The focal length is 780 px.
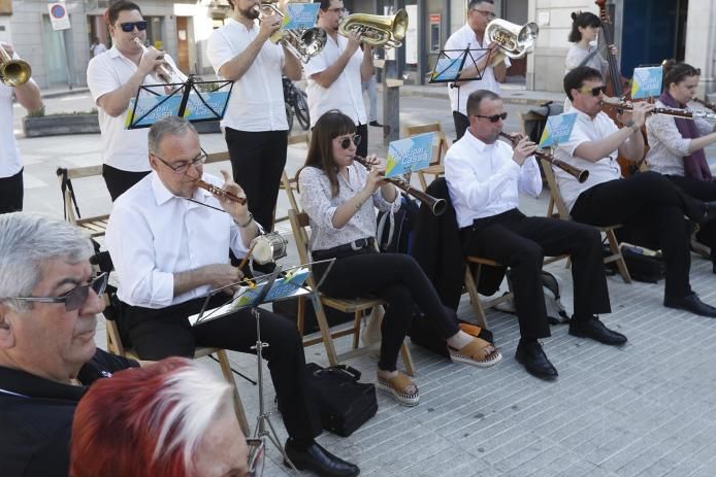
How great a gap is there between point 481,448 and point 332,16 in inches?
138

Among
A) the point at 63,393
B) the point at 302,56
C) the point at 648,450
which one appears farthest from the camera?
the point at 302,56

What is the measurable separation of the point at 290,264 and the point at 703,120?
10.1 ft

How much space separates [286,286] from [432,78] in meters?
3.68

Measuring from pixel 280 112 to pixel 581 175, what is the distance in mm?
1963

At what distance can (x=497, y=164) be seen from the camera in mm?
4556

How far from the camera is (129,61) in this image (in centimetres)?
456

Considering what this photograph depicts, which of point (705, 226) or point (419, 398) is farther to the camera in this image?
point (705, 226)

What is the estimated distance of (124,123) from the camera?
4379 mm

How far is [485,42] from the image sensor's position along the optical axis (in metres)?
6.50

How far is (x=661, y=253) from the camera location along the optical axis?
5.44m

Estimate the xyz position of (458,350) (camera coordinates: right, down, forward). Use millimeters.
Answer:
(542, 604, 4211)

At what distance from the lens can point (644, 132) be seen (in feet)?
18.4

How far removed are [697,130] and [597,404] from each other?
9.63 ft

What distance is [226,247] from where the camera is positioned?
3464mm

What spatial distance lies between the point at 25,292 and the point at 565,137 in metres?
3.59

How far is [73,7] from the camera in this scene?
95.5ft

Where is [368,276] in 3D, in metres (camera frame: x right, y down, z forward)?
(0.05, 0.18, 3.76)

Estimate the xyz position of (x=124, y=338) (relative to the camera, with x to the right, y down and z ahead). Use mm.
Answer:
(-989, 423, 3398)

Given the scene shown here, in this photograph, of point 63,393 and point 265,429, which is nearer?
point 63,393

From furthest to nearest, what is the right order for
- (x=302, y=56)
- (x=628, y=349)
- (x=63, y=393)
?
(x=302, y=56), (x=628, y=349), (x=63, y=393)

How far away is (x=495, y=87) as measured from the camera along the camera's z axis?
6.66 meters
